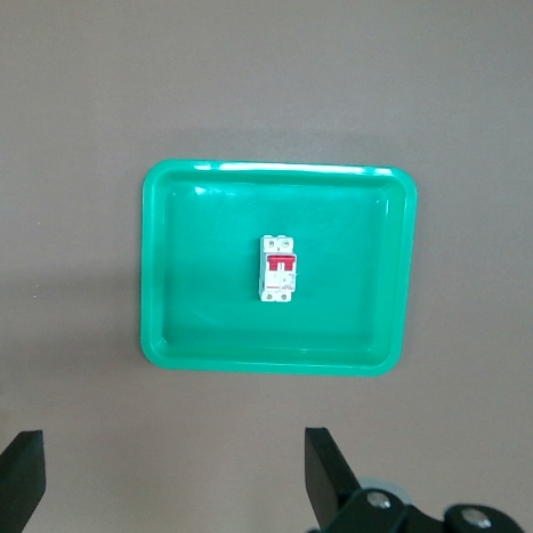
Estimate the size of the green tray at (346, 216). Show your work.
Real size ≈ 32.9 cm
Edges: (141, 262), (407, 273)
Apparent size = √((407 - 141)² + (273 - 262)²) = 266 px
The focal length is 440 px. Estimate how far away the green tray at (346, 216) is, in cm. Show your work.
Distance = focal length × real size / apparent size = 440 × 32.9 / 266 = 54.4 cm
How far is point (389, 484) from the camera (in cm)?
61.0
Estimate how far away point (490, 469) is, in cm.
60.5
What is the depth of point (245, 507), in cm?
62.3
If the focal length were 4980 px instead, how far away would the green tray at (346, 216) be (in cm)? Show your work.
Distance = focal length × real size / apparent size = 4980 × 32.9 / 266 = 615.9 cm
